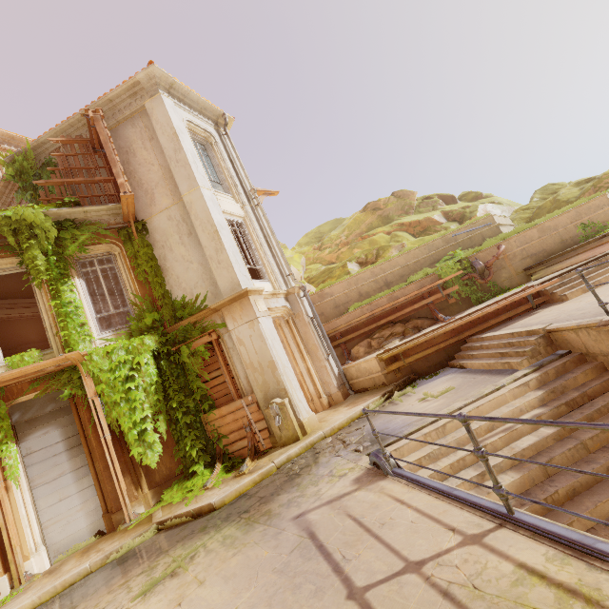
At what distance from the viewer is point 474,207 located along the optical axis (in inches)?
862

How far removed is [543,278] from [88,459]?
1542 cm

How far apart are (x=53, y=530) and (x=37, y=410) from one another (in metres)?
2.89

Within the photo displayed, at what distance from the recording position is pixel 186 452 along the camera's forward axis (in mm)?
8766

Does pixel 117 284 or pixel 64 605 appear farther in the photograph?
pixel 117 284

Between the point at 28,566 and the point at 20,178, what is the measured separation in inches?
475

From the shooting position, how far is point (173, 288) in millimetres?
9984

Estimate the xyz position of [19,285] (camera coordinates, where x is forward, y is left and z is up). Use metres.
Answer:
(10.85, 10.16, 0.66)

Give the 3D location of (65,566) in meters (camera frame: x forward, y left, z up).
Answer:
(6.64, 5.22, -5.71)

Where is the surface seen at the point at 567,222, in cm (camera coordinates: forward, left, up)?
(1210, -1046, 327)

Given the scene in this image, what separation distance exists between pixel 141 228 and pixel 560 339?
12117mm

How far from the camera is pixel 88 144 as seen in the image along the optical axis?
1072cm

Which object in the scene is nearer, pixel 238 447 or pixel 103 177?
pixel 238 447

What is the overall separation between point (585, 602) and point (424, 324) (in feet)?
35.8

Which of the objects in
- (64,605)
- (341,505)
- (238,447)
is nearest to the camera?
(341,505)

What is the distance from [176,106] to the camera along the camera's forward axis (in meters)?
11.2

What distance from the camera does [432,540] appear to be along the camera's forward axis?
3.00 metres

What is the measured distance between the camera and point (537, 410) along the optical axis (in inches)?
220

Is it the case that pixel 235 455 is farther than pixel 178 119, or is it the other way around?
pixel 178 119

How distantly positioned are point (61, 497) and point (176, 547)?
435cm

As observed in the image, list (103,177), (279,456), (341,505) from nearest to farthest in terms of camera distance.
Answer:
(341,505), (279,456), (103,177)

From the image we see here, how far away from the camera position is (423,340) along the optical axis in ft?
30.6

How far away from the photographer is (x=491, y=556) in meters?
2.56
